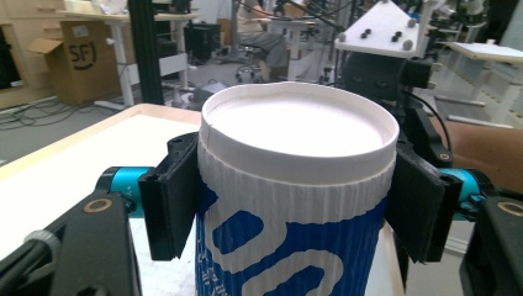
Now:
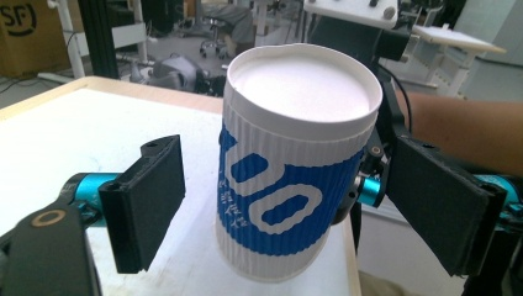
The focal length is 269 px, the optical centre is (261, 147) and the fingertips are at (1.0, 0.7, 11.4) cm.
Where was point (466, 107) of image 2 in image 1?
[517, 138]
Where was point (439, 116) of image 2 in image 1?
[487, 147]
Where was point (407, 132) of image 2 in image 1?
[447, 151]
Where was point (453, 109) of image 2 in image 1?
[502, 139]
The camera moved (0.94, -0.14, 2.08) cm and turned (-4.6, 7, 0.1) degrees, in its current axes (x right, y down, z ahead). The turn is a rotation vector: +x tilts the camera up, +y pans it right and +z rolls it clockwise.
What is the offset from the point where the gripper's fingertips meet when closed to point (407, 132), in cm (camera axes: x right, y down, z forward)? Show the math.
Same point in image 1: (447, 151)
Lens distortion: small
Without the rotation = (447, 151) rotated by (4.6, -7, -0.1) degrees = (402, 130)
Disparity in x = 402 - 407 = -5 px, too small to triangulate
Depth by eye ≈ 16.9 cm
Right of the camera = (x - centre x) · depth / focal length = (407 - 261) · 16.9 / 269 = 9.2 cm
Down from the camera = (y - centre y) · depth / focal length = (132 - 147) · 16.9 / 269 = -0.9 cm
From the fingertips = (right, down, depth) - fingertips = (9.2, -0.9, 16.9) - (1.0, 0.7, 11.4) = (8.2, -1.6, 5.5) cm
Between the fingers? no
